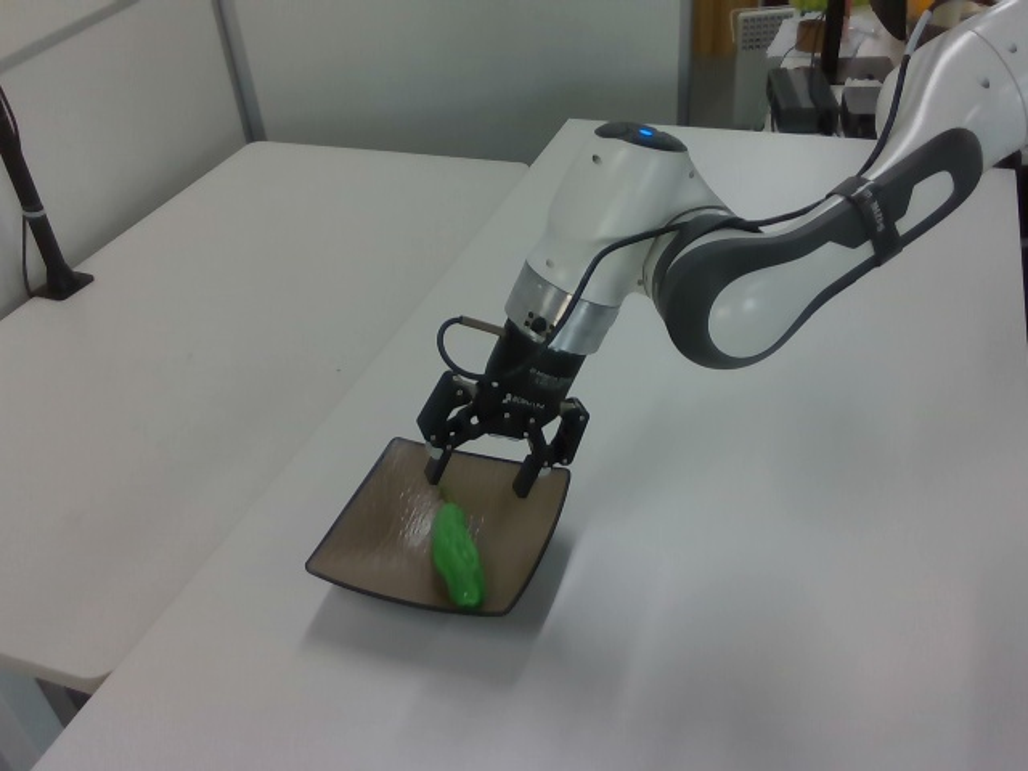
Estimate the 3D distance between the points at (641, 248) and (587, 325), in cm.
7.4
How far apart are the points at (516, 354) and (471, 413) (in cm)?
8.8
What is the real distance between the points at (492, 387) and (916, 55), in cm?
42.4
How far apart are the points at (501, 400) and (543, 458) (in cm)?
8.2
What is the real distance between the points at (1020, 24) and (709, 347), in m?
0.338
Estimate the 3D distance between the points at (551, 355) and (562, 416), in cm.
9.1
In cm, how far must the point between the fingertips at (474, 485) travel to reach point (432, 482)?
4.9
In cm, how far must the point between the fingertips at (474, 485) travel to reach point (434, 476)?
5.0
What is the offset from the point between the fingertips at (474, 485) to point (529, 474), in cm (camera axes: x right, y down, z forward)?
5.0, -1.0, 0.4
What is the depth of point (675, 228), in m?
0.763
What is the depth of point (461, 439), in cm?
84.3
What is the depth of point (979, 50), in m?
0.727
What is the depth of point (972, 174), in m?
0.716
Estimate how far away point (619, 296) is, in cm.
78.1
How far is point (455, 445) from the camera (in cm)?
84.5
